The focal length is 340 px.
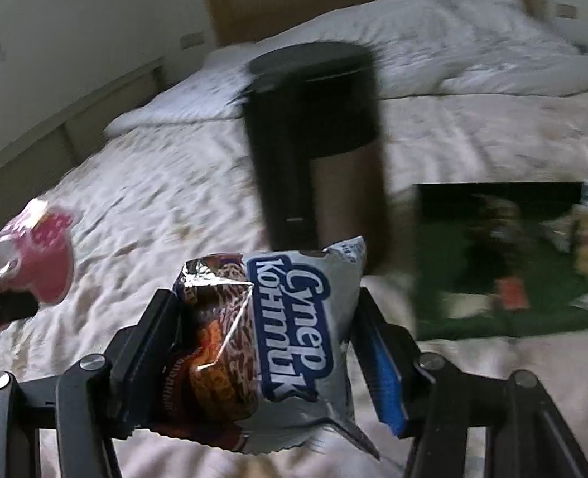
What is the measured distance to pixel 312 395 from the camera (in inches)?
3.12

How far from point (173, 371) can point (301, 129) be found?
0.23 m

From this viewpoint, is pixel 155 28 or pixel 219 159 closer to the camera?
pixel 219 159

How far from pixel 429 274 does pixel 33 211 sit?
1.216 feet

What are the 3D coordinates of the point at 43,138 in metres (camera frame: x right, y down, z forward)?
(-1.066, -0.411, 1.137)

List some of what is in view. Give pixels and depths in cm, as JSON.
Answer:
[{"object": "dark green tray", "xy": [528, 272], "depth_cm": 32.1}]

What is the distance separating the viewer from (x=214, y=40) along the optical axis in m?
1.76

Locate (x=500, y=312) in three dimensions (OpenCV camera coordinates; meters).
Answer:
(0.196, 0.074, 0.280)

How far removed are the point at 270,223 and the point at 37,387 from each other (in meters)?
0.23

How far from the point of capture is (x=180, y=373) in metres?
0.09

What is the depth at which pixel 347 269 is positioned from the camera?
0.357 feet

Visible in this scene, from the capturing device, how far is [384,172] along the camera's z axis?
1.113 feet

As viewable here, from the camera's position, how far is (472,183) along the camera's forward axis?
45.2 cm

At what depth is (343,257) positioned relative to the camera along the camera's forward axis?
0.11m

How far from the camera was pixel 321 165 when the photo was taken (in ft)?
0.98

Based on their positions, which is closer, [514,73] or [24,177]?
[514,73]

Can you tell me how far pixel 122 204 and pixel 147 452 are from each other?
0.47 metres

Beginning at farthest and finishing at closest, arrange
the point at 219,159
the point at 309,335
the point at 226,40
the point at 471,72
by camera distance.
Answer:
the point at 226,40 → the point at 471,72 → the point at 219,159 → the point at 309,335
